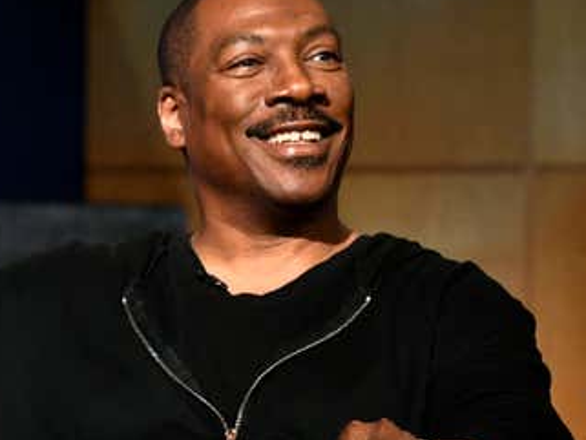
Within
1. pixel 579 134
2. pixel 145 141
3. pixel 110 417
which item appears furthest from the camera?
pixel 145 141

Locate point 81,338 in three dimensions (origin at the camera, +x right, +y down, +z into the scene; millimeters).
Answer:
(-283, 159, 4995)

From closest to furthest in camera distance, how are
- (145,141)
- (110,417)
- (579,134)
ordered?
(110,417)
(579,134)
(145,141)

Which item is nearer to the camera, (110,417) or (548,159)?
(110,417)

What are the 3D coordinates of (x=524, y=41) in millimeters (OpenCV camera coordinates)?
(405, -313, 6552)

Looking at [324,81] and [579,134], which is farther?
[579,134]

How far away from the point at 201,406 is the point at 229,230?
50 centimetres

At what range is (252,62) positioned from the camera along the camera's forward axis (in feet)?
16.6

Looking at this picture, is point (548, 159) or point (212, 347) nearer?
point (212, 347)

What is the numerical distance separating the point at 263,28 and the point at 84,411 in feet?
1.91

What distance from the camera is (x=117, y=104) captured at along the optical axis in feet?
26.3

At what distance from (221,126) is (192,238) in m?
0.34

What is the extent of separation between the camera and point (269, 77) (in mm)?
5014

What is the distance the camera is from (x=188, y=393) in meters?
4.76

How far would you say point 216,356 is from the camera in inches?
191

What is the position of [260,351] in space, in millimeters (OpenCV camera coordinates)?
(-42, 169, 4819)

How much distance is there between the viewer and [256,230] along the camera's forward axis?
5.15 meters

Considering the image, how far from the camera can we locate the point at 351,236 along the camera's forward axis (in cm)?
519

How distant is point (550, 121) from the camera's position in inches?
255

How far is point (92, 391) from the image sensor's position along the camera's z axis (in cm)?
489

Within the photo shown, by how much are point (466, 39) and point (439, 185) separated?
0.29m

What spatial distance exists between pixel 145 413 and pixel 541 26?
1.90 meters

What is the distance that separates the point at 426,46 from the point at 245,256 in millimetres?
1816
